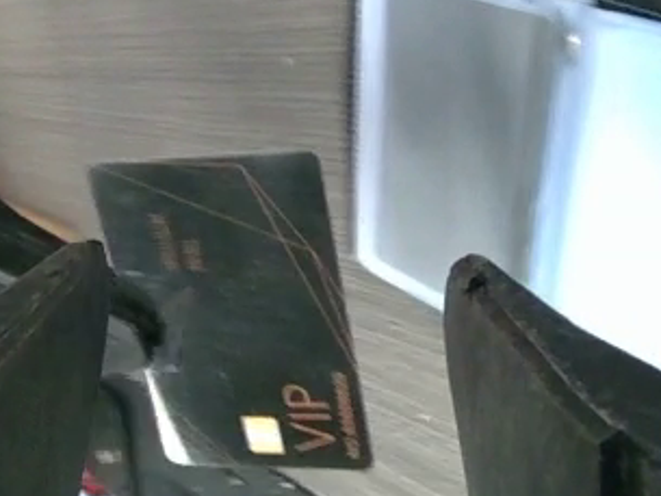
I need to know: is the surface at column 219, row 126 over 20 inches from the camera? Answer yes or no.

no

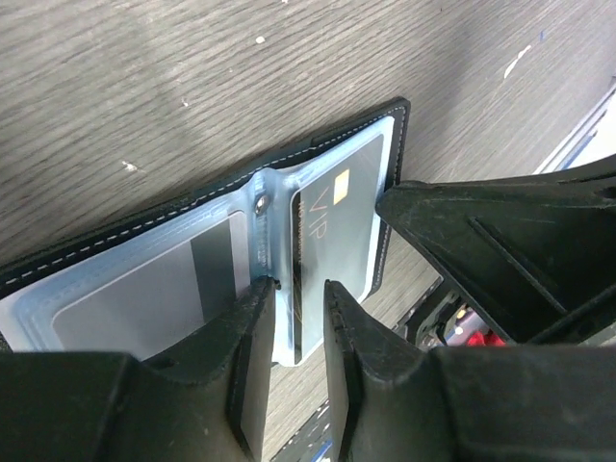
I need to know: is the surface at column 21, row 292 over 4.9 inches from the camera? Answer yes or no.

no

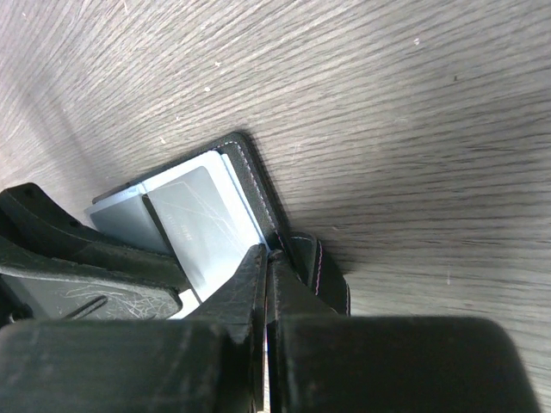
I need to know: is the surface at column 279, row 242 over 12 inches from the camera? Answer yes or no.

no

